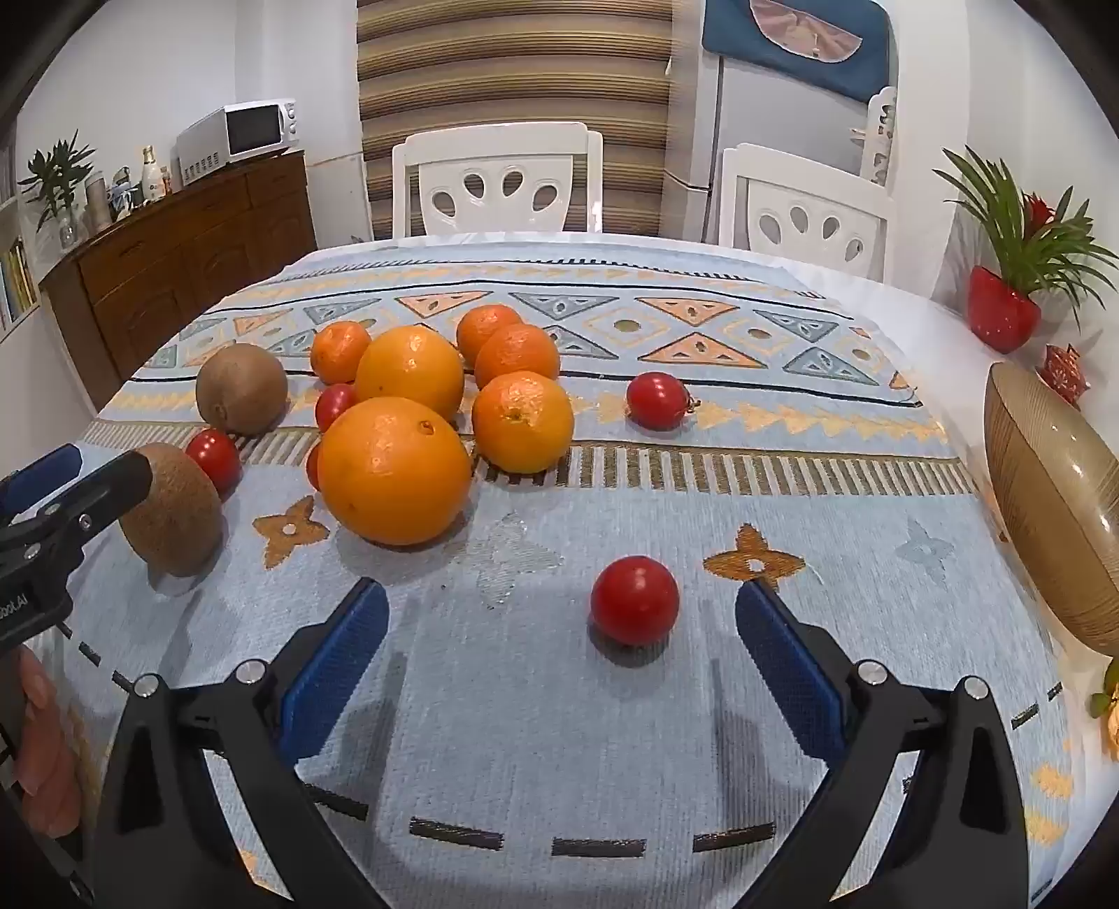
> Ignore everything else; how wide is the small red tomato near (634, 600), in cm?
2.8 cm
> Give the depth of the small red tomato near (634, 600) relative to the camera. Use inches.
4.9 in, roughly.
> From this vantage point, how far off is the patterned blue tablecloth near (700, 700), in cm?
Roughly 11.9 cm from the viewpoint.
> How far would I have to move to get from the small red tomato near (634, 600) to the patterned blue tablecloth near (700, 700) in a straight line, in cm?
Best guess: 4.3 cm.
